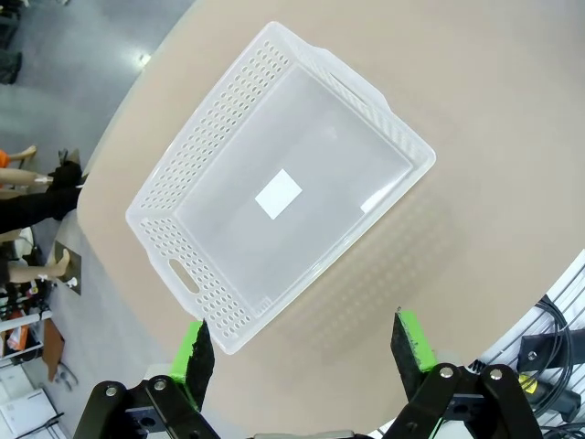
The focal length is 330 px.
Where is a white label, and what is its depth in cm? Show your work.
Location: (281, 191)
Edges: (263, 208), (292, 179)
Span in the image = sqrt((292 - 263)^2 + (208 - 179)^2) = 41 px
Actual span ≈ 4.8 cm
Depth = focal length * actual span / span in the image = 330 * 4.8 / 41 = 38.6 cm
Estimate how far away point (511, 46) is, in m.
0.272
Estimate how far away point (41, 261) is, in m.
1.952
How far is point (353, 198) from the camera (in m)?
0.350
